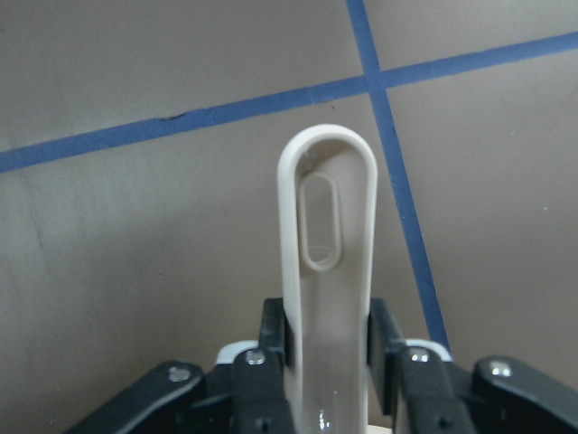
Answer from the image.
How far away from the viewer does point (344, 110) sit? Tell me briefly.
Maybe 230 millimeters.

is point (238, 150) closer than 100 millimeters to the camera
no

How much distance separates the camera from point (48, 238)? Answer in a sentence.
That's 211 millimeters.

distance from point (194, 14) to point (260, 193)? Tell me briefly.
Just about 101 millimeters.

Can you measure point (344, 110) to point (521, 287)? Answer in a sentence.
My estimate is 141 millimeters.

